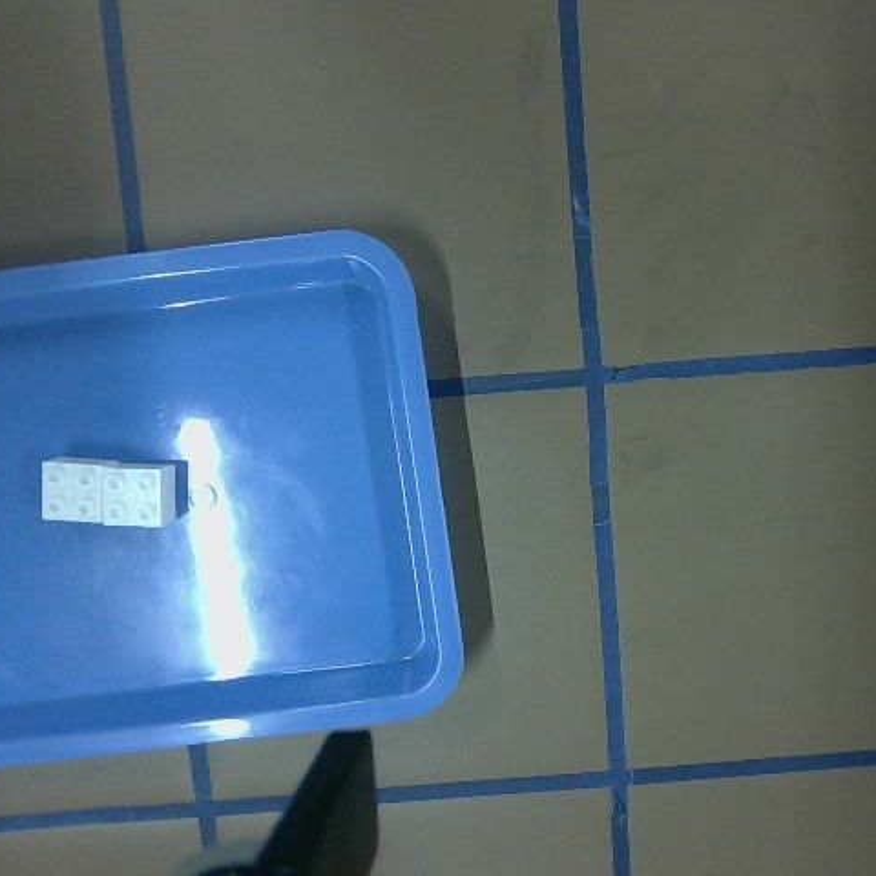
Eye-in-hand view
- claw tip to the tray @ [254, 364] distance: 37.8 cm
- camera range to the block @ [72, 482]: 46.2 cm
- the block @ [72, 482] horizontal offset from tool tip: left: 28.1 cm
